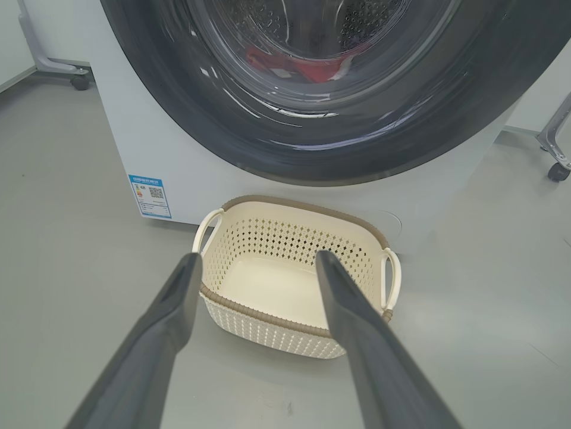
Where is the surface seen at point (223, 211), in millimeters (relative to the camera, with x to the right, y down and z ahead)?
(-100, -4, 472)

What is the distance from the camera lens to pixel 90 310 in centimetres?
46.0

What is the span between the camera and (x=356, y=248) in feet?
1.723

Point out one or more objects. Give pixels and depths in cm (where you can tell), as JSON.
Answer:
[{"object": "washing machine", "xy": [142, 143], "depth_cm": 46.9}, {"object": "cream basket", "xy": [260, 311]}]

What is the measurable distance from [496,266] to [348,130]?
532 millimetres

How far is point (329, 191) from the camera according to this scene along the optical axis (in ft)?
1.675

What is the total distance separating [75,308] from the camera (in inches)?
18.06

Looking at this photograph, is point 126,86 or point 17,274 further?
point 17,274

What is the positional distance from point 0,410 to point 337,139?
595 mm

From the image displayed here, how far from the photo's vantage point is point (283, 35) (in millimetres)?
417

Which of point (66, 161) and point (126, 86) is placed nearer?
point (126, 86)

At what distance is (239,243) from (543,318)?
0.619m

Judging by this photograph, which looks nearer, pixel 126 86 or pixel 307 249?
pixel 126 86

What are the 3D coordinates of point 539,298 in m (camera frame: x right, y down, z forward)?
(0.529, 0.175, 0.634)

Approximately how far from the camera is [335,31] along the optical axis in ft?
1.331

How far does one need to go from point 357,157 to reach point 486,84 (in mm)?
155

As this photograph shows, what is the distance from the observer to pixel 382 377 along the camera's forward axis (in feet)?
0.206

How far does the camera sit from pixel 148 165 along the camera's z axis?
19.66 inches
